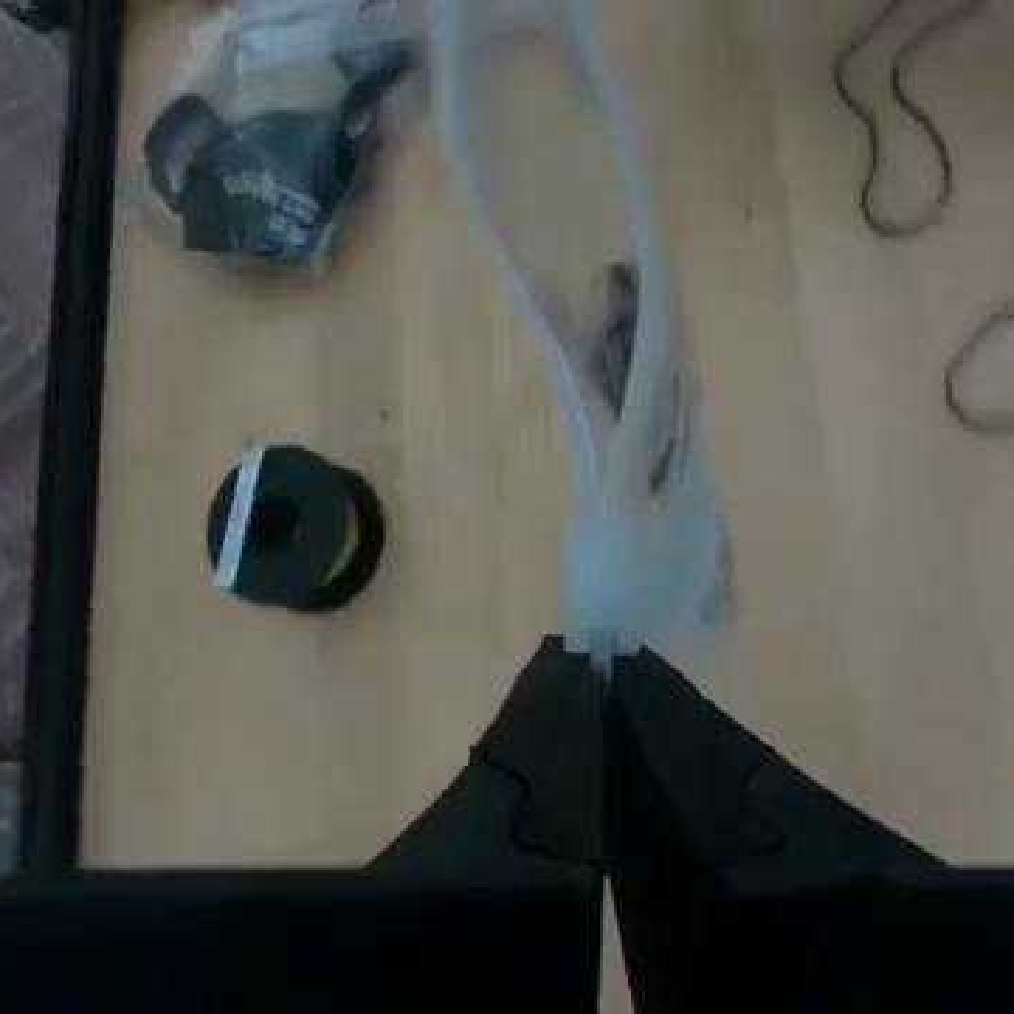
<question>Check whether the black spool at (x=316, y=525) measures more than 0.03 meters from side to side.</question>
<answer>Yes</answer>
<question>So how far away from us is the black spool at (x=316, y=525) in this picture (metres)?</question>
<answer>About 0.366 meters</answer>
